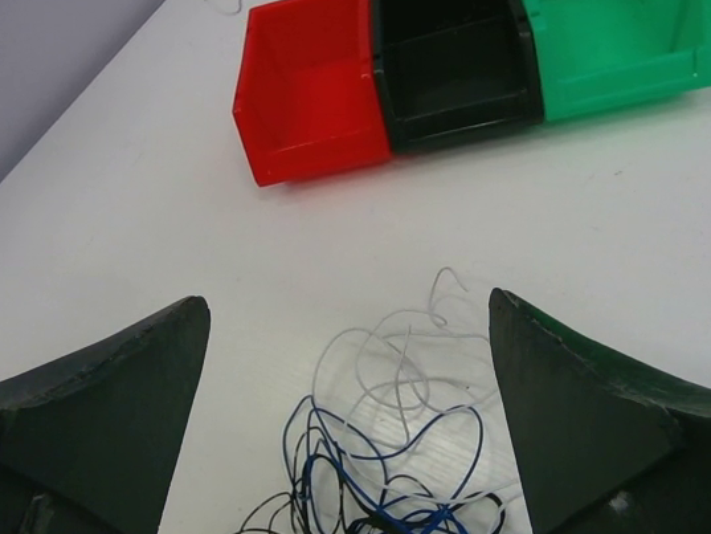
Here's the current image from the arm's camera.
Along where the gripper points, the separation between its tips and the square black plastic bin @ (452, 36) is 400 mm.
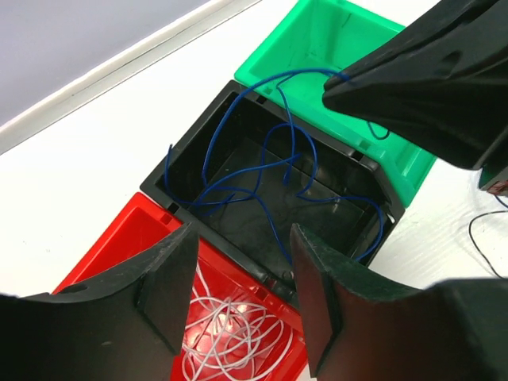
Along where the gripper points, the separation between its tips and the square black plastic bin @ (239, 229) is 81 mm.
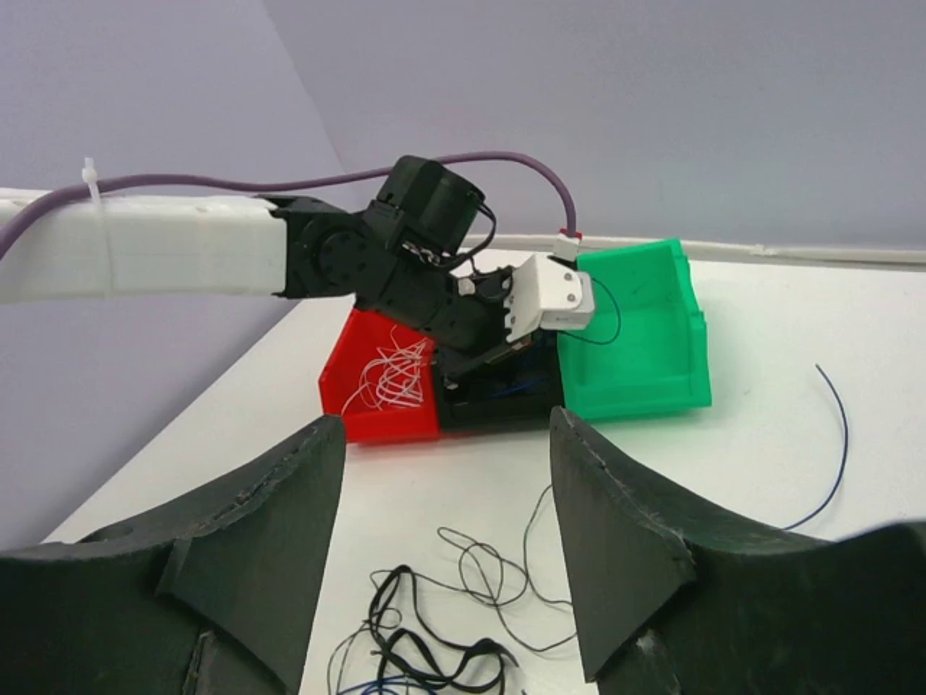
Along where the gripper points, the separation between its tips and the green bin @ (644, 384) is 204 mm.
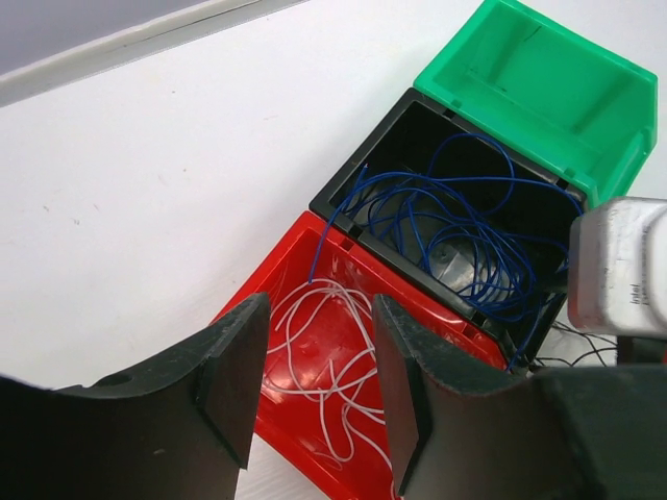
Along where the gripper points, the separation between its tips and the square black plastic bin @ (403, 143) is 189 mm.
